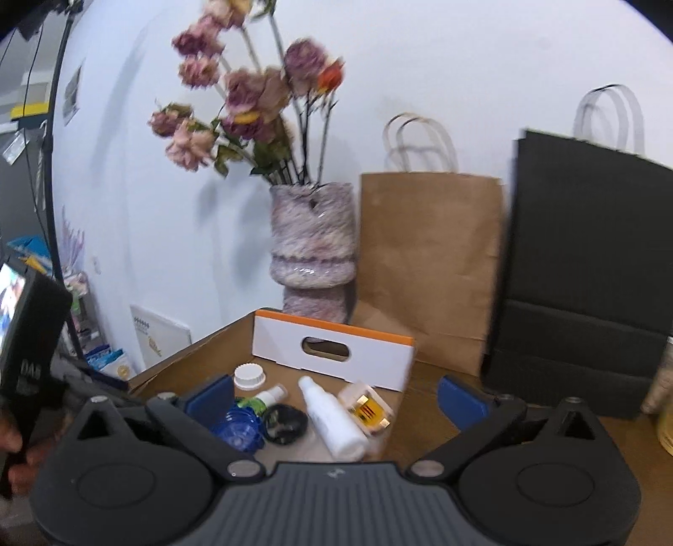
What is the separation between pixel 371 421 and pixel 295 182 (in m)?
0.321

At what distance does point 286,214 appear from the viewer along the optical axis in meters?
0.409

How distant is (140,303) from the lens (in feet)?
3.200

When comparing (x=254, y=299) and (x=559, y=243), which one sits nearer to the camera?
(x=559, y=243)

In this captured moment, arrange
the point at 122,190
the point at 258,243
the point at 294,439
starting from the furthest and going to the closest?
1. the point at 122,190
2. the point at 258,243
3. the point at 294,439

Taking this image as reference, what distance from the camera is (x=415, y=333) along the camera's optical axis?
1.392ft

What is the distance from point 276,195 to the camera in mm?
409

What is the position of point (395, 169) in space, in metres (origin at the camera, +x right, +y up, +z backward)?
(0.086, 0.204, -0.443)

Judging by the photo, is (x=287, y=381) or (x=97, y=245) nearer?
(x=287, y=381)

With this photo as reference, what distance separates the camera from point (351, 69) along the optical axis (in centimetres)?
41.2

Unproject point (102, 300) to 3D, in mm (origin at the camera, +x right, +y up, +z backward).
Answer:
(-1154, 14, -1212)

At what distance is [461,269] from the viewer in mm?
378

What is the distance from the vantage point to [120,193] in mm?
871

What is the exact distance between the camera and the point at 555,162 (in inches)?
9.97

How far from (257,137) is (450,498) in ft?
1.281

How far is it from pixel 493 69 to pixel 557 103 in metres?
0.104

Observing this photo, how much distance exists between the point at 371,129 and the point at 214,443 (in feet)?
1.609

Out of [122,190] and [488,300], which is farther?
[122,190]

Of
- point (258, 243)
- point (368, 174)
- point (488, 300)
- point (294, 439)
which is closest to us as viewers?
point (294, 439)

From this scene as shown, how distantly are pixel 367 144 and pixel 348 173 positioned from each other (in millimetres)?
59

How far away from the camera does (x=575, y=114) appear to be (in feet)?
0.923

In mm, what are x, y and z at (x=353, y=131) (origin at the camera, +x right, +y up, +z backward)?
(24, 278, -450)

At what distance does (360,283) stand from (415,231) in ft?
0.397
